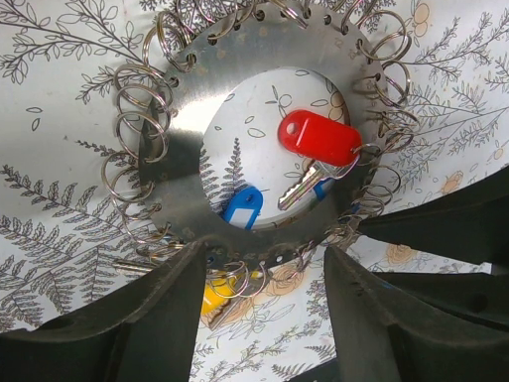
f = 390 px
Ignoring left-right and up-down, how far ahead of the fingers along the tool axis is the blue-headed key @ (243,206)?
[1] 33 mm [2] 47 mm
2

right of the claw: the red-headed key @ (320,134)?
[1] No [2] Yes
2

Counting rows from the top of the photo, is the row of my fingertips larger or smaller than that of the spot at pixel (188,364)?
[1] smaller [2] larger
1

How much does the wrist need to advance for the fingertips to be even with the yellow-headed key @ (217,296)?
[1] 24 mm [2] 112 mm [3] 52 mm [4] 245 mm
1

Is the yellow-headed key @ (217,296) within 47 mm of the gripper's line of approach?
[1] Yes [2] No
2

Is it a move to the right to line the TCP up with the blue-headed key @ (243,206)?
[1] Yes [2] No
2

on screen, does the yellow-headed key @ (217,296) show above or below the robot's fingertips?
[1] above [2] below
2

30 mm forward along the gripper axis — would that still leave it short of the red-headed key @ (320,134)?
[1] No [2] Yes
2

